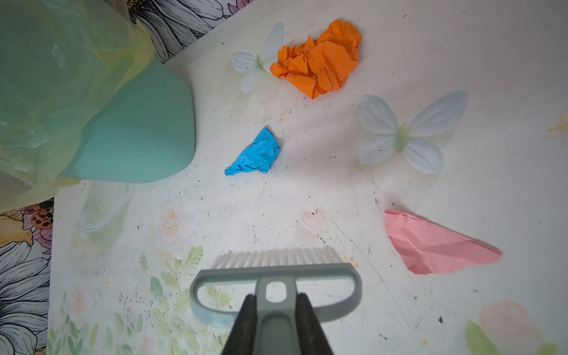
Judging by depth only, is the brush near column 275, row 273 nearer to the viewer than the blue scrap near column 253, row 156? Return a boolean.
True

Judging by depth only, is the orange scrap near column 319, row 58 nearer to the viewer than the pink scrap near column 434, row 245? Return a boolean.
False

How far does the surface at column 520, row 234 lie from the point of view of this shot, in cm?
19.3 centimetres.

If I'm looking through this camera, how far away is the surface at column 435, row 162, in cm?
22.7 centimetres.

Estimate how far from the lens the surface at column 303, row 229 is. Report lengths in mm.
276 millimetres.

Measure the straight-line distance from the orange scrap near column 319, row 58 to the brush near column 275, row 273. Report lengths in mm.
268 millimetres.

